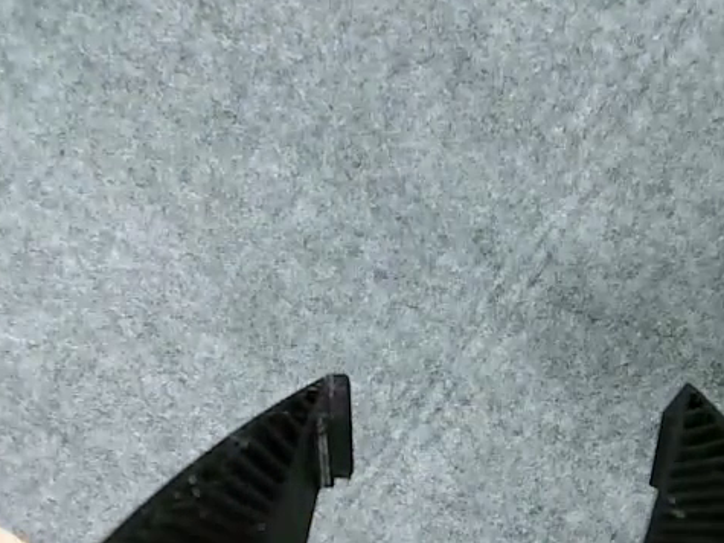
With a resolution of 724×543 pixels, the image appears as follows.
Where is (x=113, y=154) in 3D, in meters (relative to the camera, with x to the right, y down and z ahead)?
(-0.082, -0.038, 0.232)

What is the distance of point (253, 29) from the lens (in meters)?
0.222

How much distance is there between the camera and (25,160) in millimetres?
235

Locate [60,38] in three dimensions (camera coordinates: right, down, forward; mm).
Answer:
(-97, -75, 228)

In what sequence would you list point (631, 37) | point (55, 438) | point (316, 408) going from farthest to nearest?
point (55, 438), point (631, 37), point (316, 408)

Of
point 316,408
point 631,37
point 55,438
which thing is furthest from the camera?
point 55,438

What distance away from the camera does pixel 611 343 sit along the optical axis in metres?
0.225

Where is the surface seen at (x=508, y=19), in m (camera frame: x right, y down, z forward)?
(0.045, -0.078, 0.214)

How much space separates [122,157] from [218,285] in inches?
2.06

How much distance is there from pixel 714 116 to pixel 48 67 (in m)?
0.212

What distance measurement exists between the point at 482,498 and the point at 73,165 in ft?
0.581

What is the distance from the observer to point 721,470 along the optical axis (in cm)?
9.8

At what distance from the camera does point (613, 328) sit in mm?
224

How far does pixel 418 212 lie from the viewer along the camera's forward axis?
0.225m

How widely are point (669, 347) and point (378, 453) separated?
0.337 feet

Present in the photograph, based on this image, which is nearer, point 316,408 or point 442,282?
point 316,408

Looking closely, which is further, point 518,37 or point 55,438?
point 55,438

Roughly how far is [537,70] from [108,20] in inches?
5.39

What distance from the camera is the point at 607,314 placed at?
0.734 feet

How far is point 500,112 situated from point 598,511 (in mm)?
137

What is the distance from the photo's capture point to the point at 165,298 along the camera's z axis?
0.238 m

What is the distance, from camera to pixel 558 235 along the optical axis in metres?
0.222

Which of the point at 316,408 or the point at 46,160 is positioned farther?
the point at 46,160
